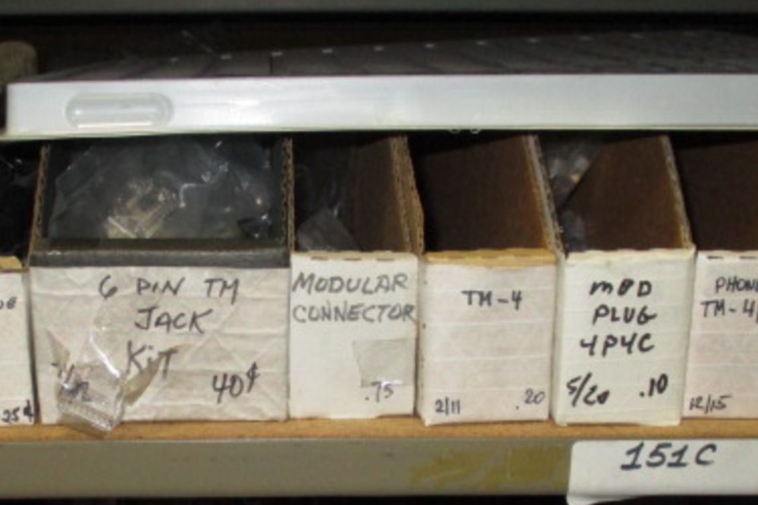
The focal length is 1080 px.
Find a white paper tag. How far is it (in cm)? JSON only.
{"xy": [167, 333], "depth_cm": 42.5}
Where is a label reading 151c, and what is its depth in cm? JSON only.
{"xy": [666, 470], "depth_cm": 43.2}
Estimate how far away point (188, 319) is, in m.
0.42
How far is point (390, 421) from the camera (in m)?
0.44
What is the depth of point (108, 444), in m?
0.43
